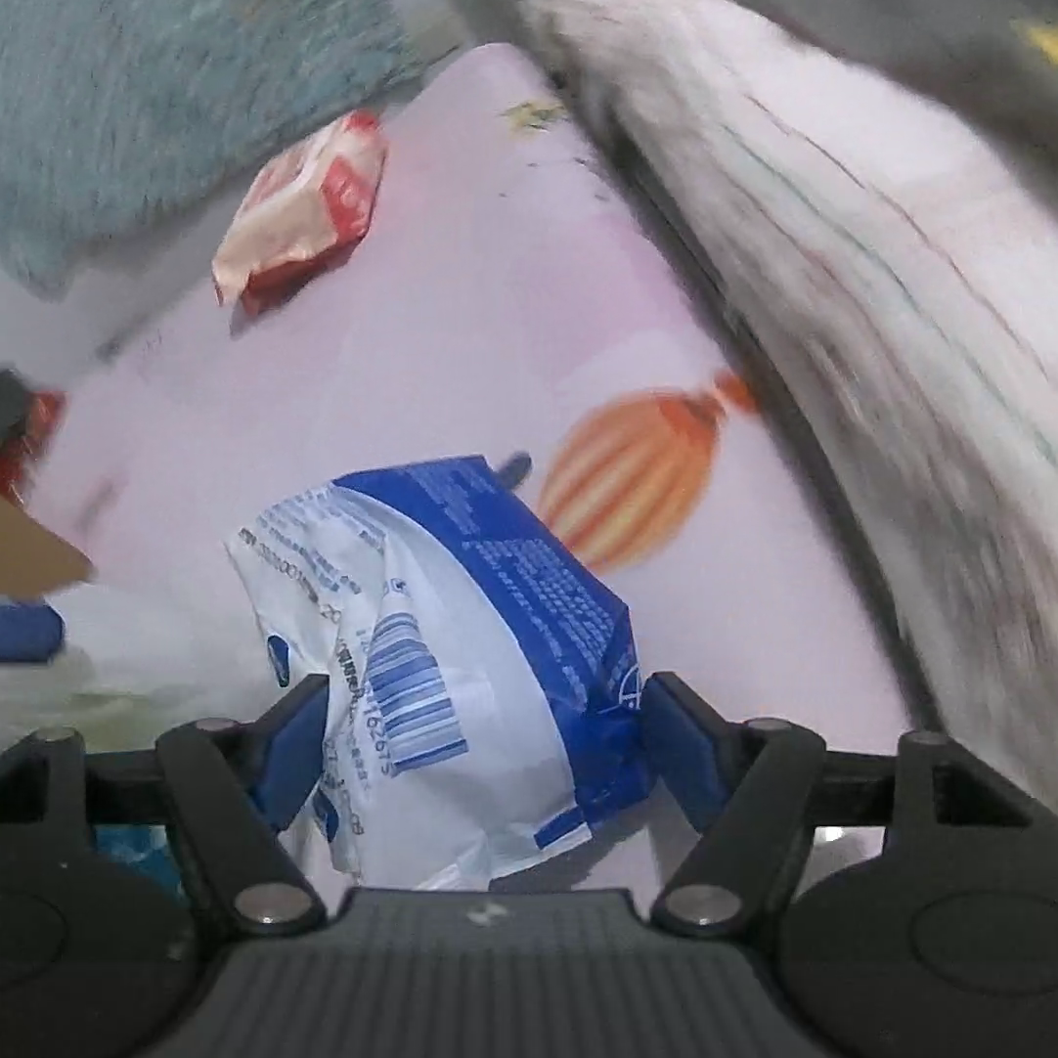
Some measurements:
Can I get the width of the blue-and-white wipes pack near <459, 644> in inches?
The blue-and-white wipes pack near <459, 644>: about 2.4 inches.
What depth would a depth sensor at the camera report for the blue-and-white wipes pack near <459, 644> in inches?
About 5.1 inches from the camera.
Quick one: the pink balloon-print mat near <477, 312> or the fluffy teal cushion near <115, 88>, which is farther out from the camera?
The fluffy teal cushion lies farther out.
